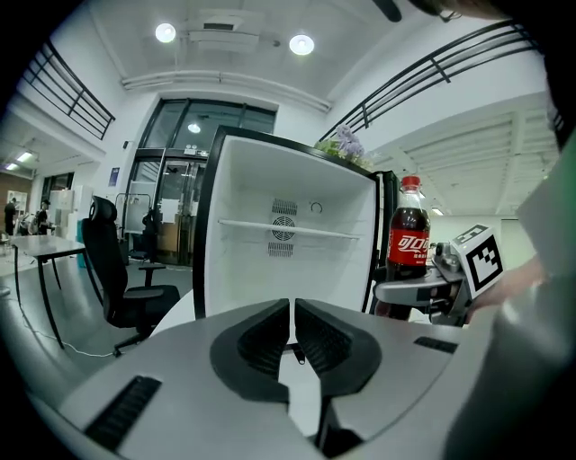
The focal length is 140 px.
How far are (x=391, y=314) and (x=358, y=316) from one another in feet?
0.51

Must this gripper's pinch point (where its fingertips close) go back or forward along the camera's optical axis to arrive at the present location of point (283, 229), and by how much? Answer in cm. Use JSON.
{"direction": "forward", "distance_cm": 17.7}

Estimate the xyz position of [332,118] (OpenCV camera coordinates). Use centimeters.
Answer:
(112.1, -299.4, 288.1)

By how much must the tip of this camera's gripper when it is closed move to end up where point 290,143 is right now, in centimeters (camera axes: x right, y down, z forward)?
(-0.7, -23.3, 13.8)

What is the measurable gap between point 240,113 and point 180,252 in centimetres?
383.9

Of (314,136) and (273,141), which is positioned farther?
(314,136)

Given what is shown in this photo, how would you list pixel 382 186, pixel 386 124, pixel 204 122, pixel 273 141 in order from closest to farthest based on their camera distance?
1. pixel 273 141
2. pixel 382 186
3. pixel 386 124
4. pixel 204 122

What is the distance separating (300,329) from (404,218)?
0.19 metres

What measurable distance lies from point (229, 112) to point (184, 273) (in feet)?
13.46

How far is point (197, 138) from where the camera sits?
2.55 m

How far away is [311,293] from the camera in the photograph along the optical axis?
49.6cm

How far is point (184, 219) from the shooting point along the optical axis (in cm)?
260.1

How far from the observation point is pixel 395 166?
2.08 meters

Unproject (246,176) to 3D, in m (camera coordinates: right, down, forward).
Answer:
(-0.119, -0.151, 0.347)

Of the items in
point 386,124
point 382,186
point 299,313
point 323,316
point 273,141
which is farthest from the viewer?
point 386,124

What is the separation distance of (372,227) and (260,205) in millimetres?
339

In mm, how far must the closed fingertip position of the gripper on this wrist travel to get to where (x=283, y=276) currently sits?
371

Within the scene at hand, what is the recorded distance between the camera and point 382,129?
4.850 ft

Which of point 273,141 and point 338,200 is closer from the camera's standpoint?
point 273,141

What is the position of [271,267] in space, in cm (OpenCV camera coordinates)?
(-6.3, 12.2, 45.0)

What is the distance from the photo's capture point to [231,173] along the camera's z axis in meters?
0.29

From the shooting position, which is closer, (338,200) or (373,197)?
(373,197)

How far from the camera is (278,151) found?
9.70 inches

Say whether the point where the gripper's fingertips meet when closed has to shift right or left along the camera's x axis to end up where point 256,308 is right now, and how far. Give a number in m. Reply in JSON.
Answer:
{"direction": "left", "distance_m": 0.031}

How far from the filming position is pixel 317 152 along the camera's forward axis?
26.8cm

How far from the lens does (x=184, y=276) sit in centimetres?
220.3

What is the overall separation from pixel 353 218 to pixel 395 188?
145mm
